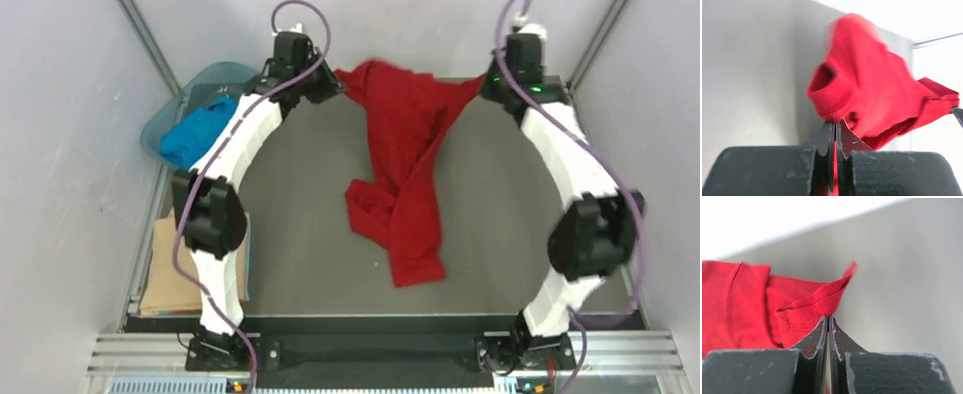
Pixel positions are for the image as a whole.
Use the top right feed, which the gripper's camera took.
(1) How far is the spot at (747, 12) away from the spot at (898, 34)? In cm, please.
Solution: 50.2
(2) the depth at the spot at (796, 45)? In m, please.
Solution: 0.346
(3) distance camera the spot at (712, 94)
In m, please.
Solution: 0.262
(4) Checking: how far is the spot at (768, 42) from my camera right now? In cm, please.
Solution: 31.1
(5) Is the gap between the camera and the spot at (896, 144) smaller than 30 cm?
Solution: No.
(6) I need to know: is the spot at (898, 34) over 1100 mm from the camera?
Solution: No.
